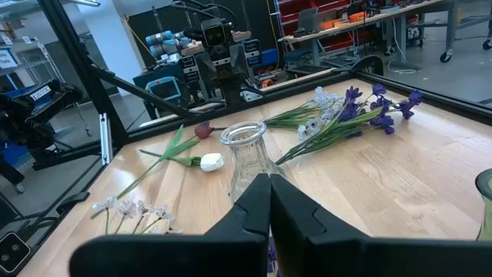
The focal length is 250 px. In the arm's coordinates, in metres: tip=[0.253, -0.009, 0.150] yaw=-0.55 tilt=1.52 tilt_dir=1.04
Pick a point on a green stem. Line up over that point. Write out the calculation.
Green stem: pixel (159, 218)
Where the gripper would land: below the image
Error right in the image: about -0.195 m
Error up in the image: about 0.199 m
Image right, in the arm's axes = (cos(yaw), sin(yaw)) = (cos(-0.55), sin(-0.55)) = (0.853, -0.523)
Image up, in the arm's axes = (-sin(yaw), cos(yaw)) = (0.523, 0.853)
Move = error right * image right + error up * image up = -0.195 * (0.853, -0.523) + 0.199 * (0.523, 0.853) = (-0.062, 0.272) m
Target = tip + move = (0.253, -0.009) + (-0.062, 0.272) = (0.191, 0.263) m
Distance to move = sqrt((-0.062)^2 + 0.272^2) = 0.279 m
Lined up before moving (within 0.02 m)? 0.279 >= 0.02, so no
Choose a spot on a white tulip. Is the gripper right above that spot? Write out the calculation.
White tulip: pixel (212, 161)
Where the gripper would land: below the image
Error right in the image: about -0.115 m
Error up in the image: about 0.297 m
Image right, in the arm's axes = (cos(yaw), sin(yaw)) = (cos(-0.55), sin(-0.55)) = (0.853, -0.523)
Image up, in the arm's axes = (-sin(yaw), cos(yaw)) = (0.523, 0.853)
Move = error right * image right + error up * image up = -0.115 * (0.853, -0.523) + 0.297 * (0.523, 0.853) = (0.057, 0.313) m
Target = tip + move = (0.253, -0.009) + (0.057, 0.313) = (0.310, 0.304) m
Distance to move = sqrt(0.057^2 + 0.313^2) = 0.318 m
Lined up (within 0.02 m)? 0.318 >= 0.02, so no
